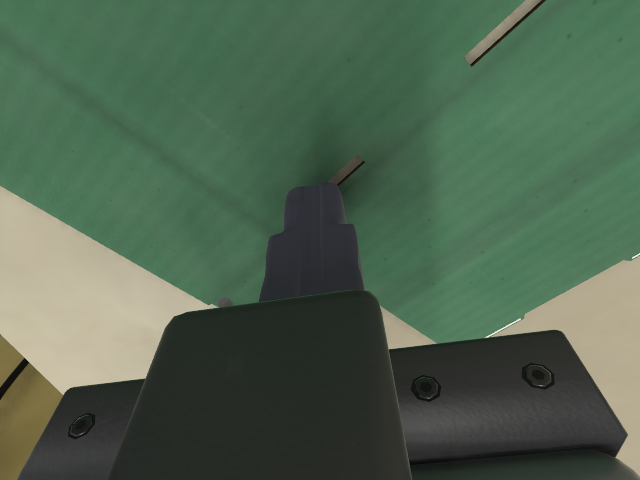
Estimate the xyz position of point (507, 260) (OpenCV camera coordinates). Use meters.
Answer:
(0.088, 0.010, 0.188)

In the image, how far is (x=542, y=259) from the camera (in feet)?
0.616

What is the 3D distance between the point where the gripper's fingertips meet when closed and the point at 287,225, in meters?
0.029

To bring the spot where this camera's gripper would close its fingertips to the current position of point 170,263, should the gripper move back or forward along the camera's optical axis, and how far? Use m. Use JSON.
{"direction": "forward", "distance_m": 0.030}

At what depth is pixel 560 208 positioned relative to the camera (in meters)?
0.171

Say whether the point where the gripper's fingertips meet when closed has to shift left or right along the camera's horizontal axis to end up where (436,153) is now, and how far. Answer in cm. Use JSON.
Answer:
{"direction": "right", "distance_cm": 4.6}

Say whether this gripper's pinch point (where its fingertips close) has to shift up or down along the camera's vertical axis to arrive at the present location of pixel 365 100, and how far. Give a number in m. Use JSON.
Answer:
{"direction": "up", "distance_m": 0.040}

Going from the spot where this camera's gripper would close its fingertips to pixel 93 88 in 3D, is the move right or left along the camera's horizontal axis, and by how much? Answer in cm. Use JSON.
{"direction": "left", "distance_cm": 7.9}

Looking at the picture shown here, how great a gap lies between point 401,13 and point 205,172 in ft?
0.298

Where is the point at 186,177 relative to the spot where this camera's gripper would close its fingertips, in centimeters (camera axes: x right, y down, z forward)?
(-5.3, -1.5, 0.4)

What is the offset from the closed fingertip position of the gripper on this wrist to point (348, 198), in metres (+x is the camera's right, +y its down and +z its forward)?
(0.013, -0.008, 0.010)

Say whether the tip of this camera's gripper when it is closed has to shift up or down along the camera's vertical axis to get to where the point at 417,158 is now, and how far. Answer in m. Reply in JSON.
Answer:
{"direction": "up", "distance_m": 0.022}

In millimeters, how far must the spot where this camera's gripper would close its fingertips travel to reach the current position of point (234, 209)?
38

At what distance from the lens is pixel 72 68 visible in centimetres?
13.6

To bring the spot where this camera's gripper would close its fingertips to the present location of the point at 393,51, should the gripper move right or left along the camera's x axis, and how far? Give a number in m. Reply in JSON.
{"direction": "right", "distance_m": 0.025}

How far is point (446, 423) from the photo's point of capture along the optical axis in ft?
0.199

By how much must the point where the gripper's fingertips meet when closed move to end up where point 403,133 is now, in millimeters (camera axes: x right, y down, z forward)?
(32, -30, -7)

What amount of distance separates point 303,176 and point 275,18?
0.186 feet

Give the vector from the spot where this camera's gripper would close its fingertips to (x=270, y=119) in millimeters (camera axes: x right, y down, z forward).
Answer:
(-18, -34, -11)

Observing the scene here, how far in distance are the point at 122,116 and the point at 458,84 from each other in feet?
0.398
